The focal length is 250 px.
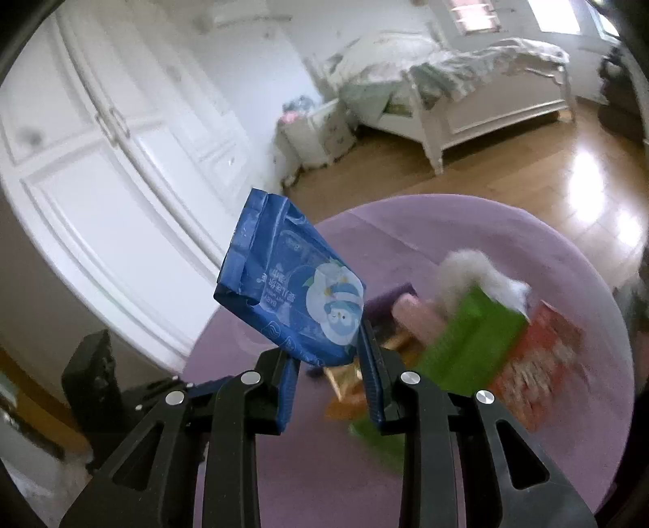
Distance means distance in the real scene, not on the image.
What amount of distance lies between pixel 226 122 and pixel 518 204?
2111mm

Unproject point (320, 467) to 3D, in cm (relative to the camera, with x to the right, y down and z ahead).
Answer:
(-0.4, 18.2, 18.6)

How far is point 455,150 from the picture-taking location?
1612mm

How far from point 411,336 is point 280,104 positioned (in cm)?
306.9

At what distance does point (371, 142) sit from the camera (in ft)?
8.223

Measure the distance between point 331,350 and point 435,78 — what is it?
1.683 meters

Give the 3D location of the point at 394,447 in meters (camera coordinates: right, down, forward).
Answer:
(0.059, 0.149, 0.174)

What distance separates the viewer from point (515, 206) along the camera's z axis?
1008mm

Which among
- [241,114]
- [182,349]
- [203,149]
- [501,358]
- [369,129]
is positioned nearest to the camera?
[501,358]

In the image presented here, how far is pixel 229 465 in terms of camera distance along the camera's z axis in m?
0.044

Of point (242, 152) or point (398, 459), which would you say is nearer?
point (398, 459)

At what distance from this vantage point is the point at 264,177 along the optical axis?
206.0 cm

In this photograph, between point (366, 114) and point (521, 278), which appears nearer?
point (521, 278)

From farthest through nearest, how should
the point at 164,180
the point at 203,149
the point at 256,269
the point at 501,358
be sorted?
1. the point at 203,149
2. the point at 164,180
3. the point at 501,358
4. the point at 256,269

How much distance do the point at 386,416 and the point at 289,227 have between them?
77 millimetres

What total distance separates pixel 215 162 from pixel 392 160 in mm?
1453

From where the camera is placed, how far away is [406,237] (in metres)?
0.345

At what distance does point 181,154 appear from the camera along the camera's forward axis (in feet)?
2.774

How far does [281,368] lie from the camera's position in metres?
0.088

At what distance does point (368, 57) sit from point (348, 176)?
2047 mm

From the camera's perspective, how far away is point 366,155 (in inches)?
91.00

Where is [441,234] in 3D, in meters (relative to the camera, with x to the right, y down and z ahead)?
(0.159, -0.052, 0.315)

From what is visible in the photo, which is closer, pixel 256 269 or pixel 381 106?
pixel 256 269
